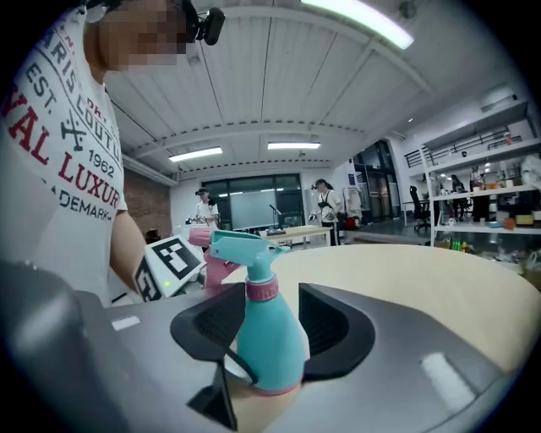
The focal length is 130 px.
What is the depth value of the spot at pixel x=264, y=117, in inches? about 80.4 inches
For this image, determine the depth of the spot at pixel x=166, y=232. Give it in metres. about 3.412 metres
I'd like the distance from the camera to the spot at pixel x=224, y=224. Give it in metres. about 4.283 metres
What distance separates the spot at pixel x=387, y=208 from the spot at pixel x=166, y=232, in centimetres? about 904.3 centimetres
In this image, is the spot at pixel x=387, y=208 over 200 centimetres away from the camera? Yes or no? yes
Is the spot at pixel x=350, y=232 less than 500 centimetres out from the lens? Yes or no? yes
